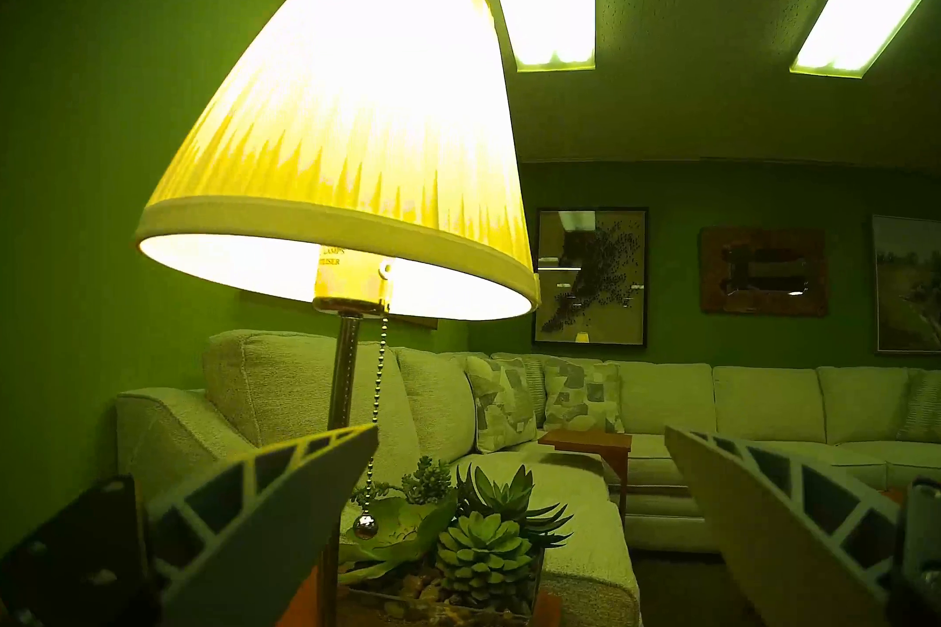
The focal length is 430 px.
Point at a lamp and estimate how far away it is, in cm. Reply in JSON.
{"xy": [343, 178], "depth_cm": 15.5}
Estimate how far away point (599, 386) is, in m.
2.424
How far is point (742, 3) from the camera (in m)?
1.627
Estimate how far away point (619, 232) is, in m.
3.033
